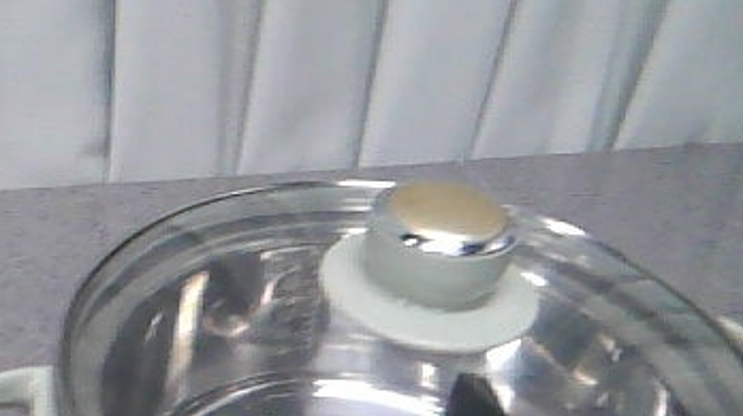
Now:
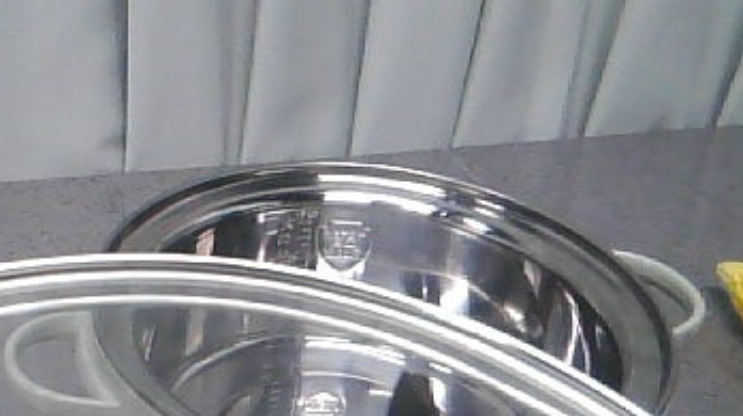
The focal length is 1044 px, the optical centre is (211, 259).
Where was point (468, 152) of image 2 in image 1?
[487, 165]
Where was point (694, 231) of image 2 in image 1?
[741, 263]
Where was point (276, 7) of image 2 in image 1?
[281, 2]
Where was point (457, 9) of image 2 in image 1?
[483, 9]
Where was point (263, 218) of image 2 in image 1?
[269, 262]
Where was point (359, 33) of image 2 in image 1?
[372, 32]
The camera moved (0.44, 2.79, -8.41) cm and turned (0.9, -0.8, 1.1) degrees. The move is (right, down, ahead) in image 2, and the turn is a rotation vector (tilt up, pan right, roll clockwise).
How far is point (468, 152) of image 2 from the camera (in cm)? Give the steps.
Match in image 1: (487, 165)
Lens distortion: small
Corrected for the turn = (487, 165) rotated by (-0.9, 0.8, -1.1) degrees = (501, 176)
Parallax in x = 501 - 468 = 33 px
Pixels from centre = 501 - 211 = 290 px
Depth = (focal length × move right - pixels from centre × move ahead) / parallax = (1044 × 0.44 - 290 × (-8.41)) / 33 = (459.36 - (-2438.9)) / 33 = 2898.26 / 33 = 87.8 cm
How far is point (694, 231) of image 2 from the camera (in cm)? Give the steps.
Match in image 1: (741, 263)
Lens distortion: small
Corrected for the turn = (741, 263) rotated by (-0.9, 0.8, -1.1) degrees = (760, 269)
Parallax in x = 760 - 694 = 66 px
Pixels from centre = 760 - 211 = 549 px
Depth = (focal length × move right - pixels from centre × move ahead) / parallax = (1044 × 0.44 - 549 × (-8.41)) / 66 = (459.36 - (-4617.09)) / 66 = 5076.45 / 66 = 76.9 cm
